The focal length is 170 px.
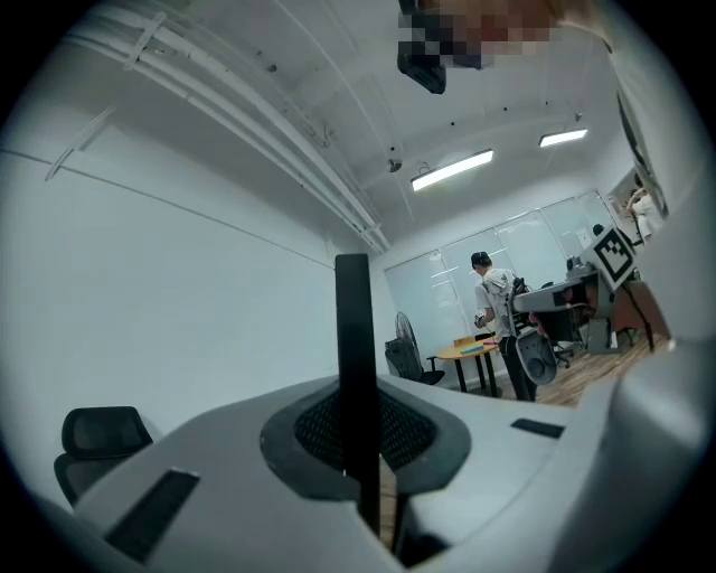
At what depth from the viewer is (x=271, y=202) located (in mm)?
1471

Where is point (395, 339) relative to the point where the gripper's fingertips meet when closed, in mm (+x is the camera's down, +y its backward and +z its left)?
(948, -2989, -704)

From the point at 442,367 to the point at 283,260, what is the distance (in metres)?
2.956

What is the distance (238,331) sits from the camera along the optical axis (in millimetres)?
820

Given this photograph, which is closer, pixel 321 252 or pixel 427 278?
pixel 321 252

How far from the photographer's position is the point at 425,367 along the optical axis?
2769 mm

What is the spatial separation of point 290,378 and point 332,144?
2.763 meters

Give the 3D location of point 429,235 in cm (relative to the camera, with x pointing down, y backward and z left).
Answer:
(-103.8, -316.4, -142.2)

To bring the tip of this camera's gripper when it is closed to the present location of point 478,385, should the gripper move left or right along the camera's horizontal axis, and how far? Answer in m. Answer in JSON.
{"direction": "right", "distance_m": 1.911}

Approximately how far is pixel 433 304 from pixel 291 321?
2.544 meters

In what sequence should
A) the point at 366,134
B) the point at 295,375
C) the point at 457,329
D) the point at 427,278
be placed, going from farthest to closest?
the point at 427,278, the point at 457,329, the point at 366,134, the point at 295,375

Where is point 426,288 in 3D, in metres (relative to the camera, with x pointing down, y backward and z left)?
(0.018, -3.035, -1.287)

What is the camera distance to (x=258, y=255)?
3.759ft

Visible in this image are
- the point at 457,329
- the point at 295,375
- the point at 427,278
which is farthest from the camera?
the point at 427,278

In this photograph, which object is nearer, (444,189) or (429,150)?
(429,150)

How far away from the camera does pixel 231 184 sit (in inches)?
41.27

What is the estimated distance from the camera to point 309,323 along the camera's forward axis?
1389 millimetres

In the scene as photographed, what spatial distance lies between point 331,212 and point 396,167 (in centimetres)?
155.2

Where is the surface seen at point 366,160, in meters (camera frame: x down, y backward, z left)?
(-2.157, -2.478, -0.141)

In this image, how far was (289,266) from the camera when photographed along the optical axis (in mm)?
1417

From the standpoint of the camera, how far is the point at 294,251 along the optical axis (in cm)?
156.7

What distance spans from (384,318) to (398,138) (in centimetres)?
318.7

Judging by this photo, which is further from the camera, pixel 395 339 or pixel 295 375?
pixel 395 339

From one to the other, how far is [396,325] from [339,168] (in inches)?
82.03

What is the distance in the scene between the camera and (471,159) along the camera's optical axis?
1704 millimetres

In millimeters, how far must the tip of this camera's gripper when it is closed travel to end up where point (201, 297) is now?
1001

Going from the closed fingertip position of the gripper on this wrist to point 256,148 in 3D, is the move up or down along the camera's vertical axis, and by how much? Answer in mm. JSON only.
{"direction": "up", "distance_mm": 1141}
